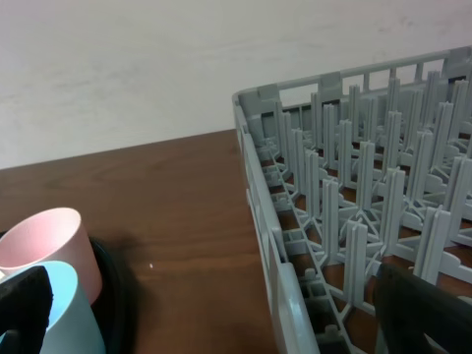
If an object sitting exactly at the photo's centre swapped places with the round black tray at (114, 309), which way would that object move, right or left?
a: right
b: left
b: left
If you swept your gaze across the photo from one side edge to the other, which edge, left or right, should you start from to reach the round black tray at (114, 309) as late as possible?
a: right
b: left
a: right
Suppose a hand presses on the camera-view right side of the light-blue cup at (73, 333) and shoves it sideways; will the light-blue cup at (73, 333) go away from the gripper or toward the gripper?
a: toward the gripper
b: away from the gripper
b: away from the gripper
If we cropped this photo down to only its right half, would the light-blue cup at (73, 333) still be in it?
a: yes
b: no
b: no
